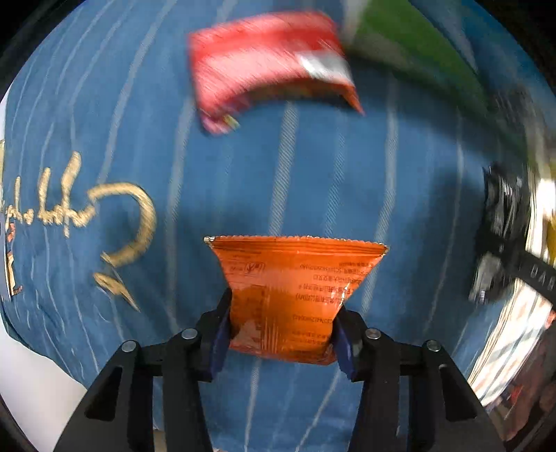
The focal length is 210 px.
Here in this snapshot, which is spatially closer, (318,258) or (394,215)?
(318,258)

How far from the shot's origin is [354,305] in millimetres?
141

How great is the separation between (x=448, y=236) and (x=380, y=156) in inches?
3.44

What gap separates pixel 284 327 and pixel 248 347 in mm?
23

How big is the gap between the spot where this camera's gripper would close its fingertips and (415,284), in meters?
0.108

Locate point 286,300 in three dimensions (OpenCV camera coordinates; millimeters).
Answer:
(3, 25, 79)

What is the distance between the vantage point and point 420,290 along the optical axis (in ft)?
0.459

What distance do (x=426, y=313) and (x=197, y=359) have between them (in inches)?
7.06

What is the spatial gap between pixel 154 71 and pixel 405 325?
11.43 inches

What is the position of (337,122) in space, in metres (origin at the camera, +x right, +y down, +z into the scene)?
(0.037, -0.072, 0.119)

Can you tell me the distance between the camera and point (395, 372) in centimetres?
4.8

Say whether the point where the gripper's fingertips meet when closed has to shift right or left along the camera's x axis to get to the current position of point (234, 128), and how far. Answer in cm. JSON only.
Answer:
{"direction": "left", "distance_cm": 2.8}

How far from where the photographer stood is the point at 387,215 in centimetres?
12.9

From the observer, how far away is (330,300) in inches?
3.02

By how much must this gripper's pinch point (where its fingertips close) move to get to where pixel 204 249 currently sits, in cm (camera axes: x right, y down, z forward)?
(-5.0, -2.5, 0.6)

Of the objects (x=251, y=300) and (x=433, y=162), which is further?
(x=433, y=162)

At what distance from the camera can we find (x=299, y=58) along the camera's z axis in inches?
3.60

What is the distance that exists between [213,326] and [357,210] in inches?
4.20

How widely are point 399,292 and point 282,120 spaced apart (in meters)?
0.148

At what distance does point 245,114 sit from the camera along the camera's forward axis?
0.118 meters

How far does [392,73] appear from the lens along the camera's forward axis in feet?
0.356

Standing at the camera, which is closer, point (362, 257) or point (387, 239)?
point (362, 257)

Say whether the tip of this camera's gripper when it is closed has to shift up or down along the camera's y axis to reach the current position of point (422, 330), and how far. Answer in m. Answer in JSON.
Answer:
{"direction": "down", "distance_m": 0.053}

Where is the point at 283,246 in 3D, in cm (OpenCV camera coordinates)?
(0.1, 0.4, 7.9)

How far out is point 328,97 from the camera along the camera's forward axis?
0.379 feet
